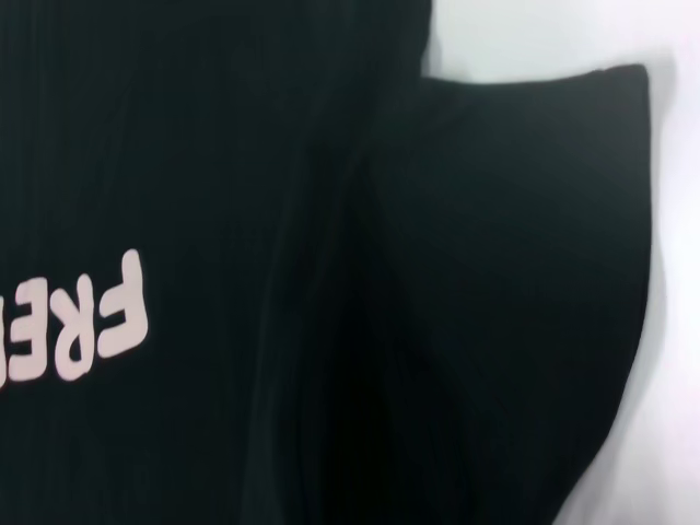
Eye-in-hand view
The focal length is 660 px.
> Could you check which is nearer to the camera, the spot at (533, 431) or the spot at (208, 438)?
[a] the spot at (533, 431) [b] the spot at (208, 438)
a
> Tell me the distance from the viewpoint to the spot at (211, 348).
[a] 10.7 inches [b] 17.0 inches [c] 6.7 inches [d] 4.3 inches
a
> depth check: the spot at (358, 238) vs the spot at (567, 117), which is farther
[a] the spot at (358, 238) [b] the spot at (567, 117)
a
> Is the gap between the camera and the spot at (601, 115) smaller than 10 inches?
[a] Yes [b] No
a
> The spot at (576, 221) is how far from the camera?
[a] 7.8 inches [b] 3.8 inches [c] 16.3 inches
a
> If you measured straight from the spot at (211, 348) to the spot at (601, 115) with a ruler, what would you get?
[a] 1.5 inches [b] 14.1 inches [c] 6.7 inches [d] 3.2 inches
c
